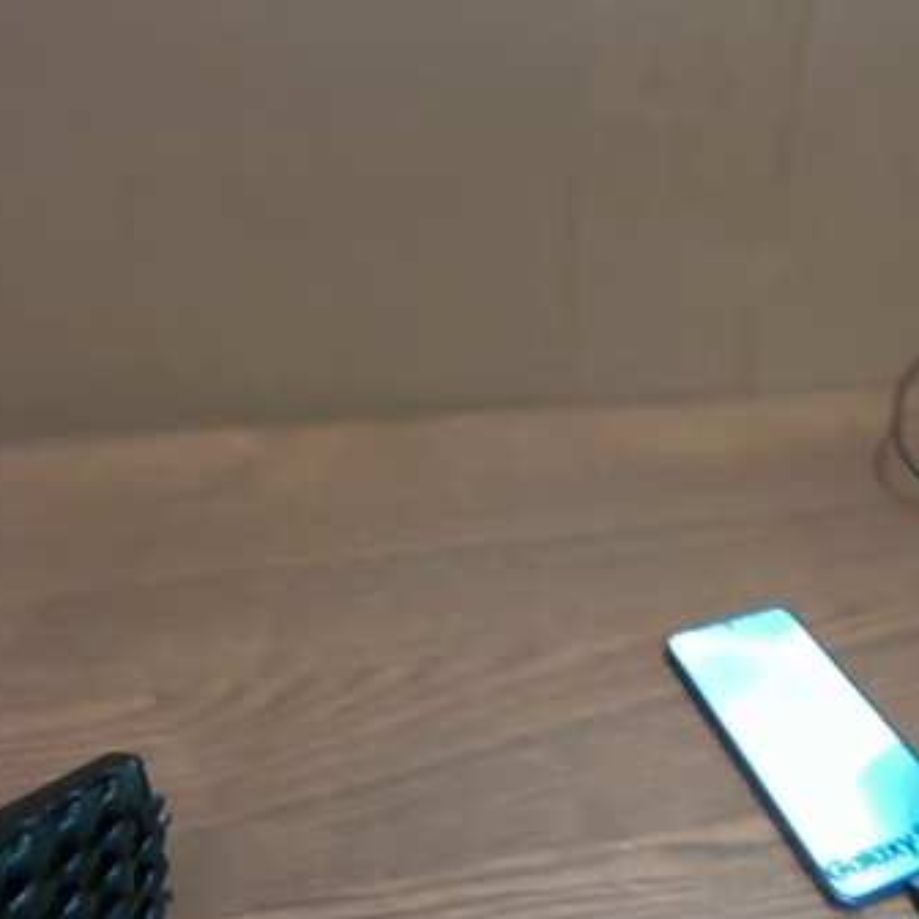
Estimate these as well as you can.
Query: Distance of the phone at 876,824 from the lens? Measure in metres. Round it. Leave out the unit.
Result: 0.37
